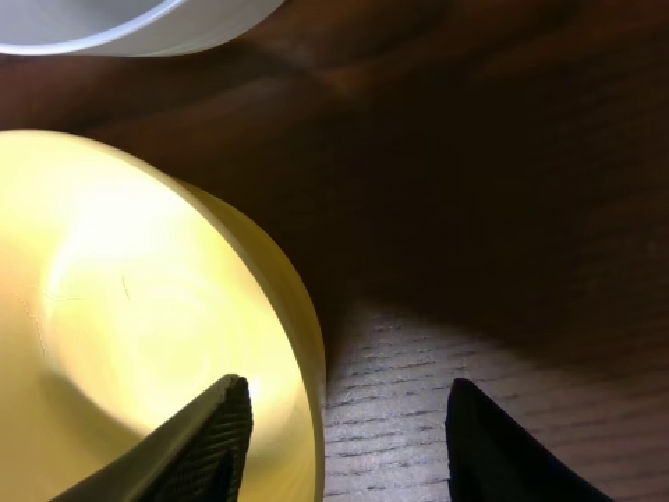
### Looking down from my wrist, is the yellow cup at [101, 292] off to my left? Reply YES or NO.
YES

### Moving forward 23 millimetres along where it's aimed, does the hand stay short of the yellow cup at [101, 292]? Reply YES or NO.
YES

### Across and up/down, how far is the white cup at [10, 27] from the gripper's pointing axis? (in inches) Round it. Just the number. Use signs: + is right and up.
-3, 3

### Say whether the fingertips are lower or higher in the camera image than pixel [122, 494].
higher

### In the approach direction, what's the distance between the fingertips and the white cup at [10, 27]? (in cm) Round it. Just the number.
4

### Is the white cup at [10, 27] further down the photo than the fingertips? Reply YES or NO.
NO

